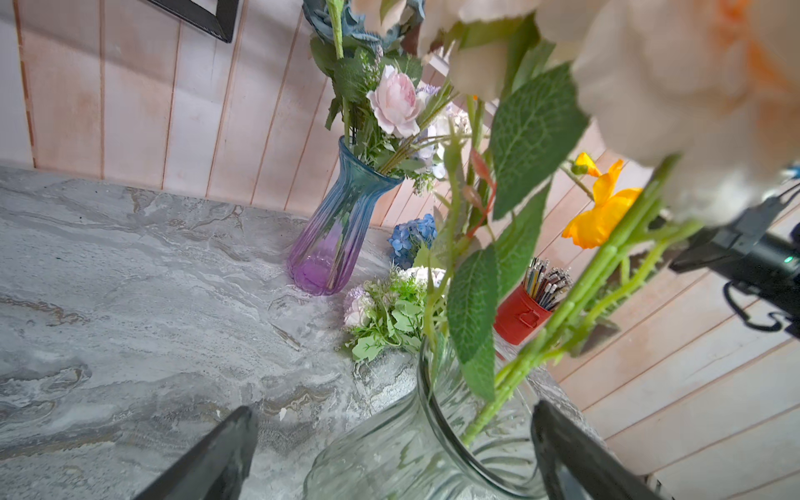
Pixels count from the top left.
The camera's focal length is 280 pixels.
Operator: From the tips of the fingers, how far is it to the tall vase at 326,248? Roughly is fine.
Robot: It measures 34 cm.
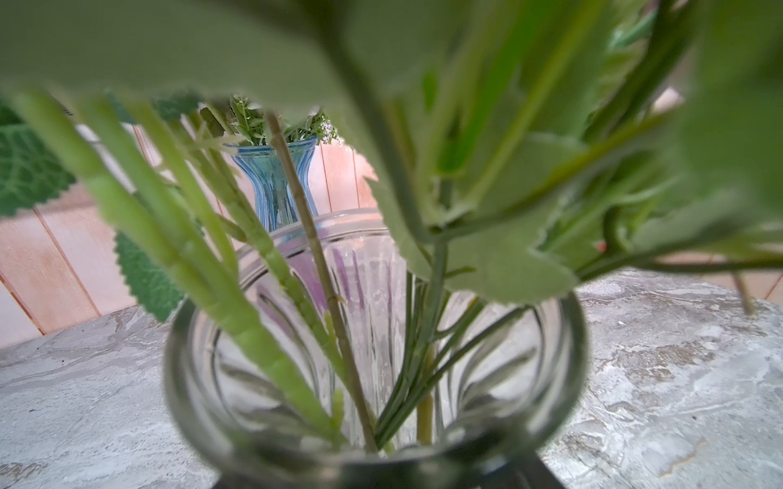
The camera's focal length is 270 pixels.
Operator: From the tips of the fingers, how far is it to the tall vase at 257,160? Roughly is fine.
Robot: It measures 26 cm.
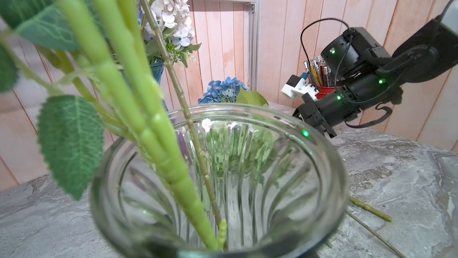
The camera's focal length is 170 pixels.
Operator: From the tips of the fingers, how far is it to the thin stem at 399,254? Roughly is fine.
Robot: It measures 28 cm.
